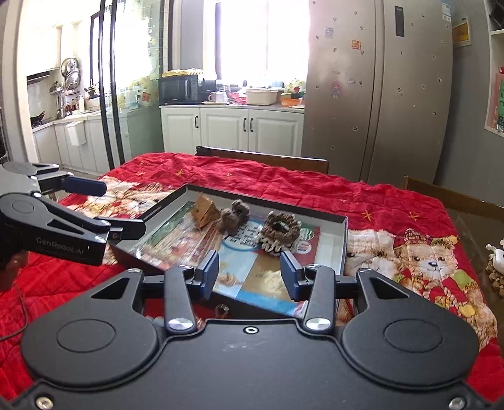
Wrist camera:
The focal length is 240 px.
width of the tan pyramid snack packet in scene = 1.7 inches
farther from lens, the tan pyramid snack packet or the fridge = the fridge
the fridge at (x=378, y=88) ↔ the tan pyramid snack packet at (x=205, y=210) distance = 48.9 inches
